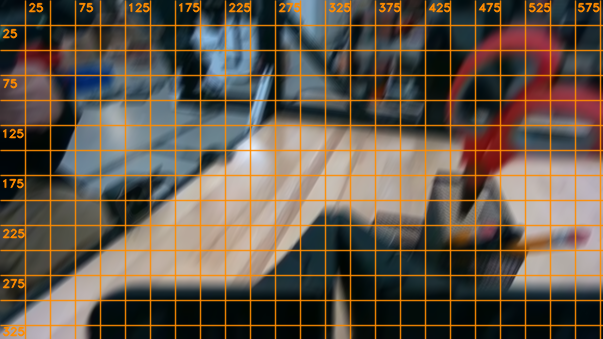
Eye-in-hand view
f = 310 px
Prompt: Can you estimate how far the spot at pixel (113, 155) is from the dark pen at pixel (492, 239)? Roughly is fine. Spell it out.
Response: One hundred six inches.

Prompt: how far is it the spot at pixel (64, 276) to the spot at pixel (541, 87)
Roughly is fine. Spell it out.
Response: Seventeen inches.

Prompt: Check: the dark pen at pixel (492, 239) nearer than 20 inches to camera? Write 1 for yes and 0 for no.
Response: 1

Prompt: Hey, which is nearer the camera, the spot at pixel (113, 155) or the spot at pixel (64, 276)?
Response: The spot at pixel (64, 276).

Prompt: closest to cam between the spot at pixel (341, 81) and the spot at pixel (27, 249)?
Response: The spot at pixel (27, 249).

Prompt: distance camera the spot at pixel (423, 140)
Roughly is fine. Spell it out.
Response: Twenty-three inches.

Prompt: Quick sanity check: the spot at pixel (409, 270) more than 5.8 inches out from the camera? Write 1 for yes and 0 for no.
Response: 0

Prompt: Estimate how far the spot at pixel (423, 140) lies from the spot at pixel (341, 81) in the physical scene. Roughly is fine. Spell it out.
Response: Eight inches.

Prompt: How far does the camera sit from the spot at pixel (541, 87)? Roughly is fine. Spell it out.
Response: Six inches.

